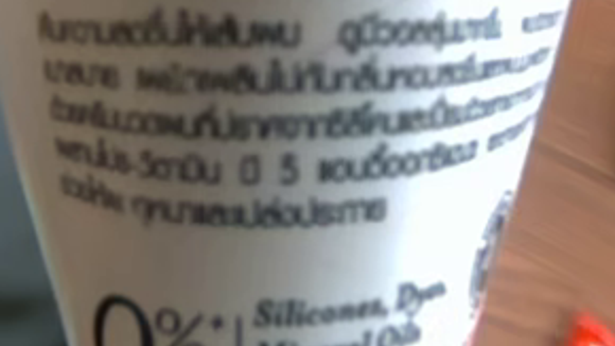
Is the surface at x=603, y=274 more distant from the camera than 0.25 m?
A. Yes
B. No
A.
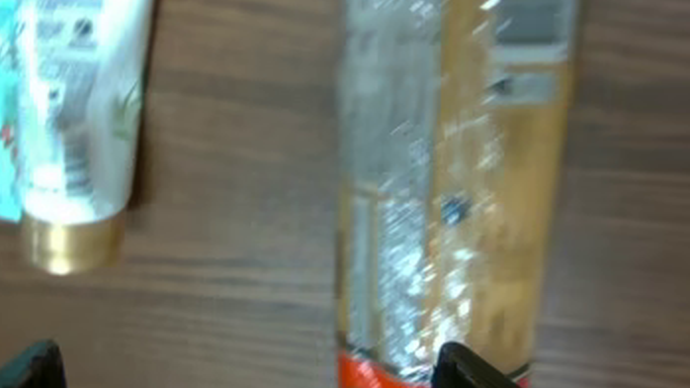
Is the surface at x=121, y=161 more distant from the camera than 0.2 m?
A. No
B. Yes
B.
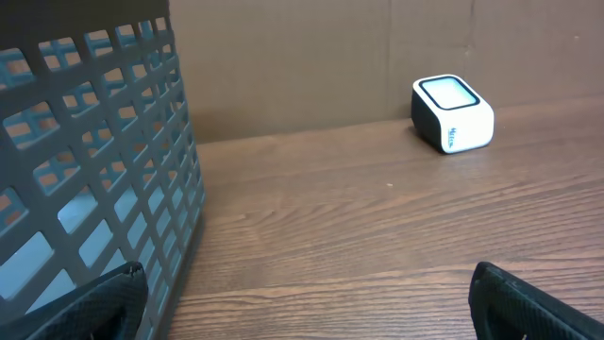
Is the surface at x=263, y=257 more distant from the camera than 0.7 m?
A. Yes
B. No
B.
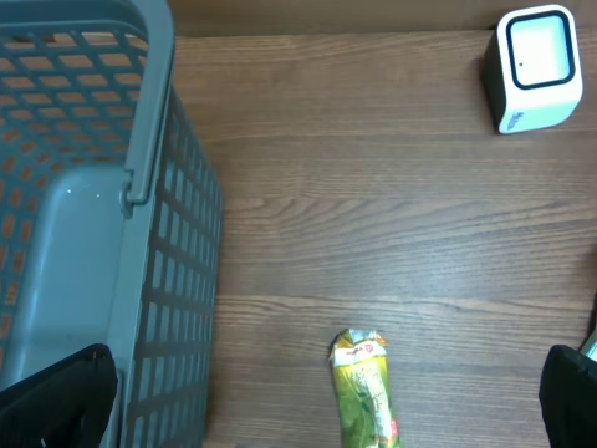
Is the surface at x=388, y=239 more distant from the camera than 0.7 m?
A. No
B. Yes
A.
